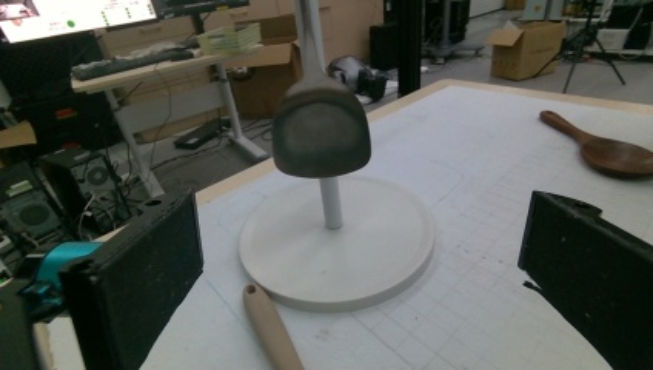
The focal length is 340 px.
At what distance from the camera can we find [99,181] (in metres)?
1.433

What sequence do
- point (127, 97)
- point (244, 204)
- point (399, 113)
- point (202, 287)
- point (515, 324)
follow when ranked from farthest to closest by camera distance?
point (127, 97), point (399, 113), point (244, 204), point (202, 287), point (515, 324)

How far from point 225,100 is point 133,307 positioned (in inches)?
80.20

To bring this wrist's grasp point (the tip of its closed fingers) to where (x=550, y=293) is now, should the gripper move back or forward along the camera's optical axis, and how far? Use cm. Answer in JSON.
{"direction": "back", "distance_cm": 3.5}

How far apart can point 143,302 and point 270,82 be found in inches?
96.88

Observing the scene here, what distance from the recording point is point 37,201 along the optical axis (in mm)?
1211

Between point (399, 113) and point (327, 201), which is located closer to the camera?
point (327, 201)

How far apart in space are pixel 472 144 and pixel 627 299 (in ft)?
1.586

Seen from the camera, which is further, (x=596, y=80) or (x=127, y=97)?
(x=596, y=80)

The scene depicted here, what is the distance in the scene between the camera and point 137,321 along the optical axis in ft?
0.218

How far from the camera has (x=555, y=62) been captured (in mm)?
2704

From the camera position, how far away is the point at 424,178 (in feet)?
1.450

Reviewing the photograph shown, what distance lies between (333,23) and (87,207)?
99.98 inches

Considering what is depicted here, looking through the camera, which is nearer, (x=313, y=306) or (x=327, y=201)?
(x=313, y=306)

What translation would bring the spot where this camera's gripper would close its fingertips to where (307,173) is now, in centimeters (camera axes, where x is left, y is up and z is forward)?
(2.6, 1.7, 16.8)

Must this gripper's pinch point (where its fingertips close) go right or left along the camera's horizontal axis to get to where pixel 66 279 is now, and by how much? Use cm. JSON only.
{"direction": "left", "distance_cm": 5.3}

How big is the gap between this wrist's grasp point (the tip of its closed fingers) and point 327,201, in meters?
0.225

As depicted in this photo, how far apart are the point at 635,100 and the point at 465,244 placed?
255.9cm

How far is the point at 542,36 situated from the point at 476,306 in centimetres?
297.5

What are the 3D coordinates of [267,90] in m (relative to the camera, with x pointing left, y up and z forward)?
(0.432, 0.684, 2.426)

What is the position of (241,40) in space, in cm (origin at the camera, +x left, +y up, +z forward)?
(37.8, 63.3, 147.0)

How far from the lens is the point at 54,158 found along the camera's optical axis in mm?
1439

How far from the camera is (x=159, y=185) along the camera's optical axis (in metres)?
1.693

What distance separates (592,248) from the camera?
0.068 metres

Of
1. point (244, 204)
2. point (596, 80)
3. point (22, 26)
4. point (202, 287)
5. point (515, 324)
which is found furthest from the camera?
point (596, 80)

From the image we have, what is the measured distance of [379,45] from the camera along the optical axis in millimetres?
3192

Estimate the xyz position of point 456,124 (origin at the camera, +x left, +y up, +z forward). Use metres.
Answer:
(-0.224, 0.104, 0.575)
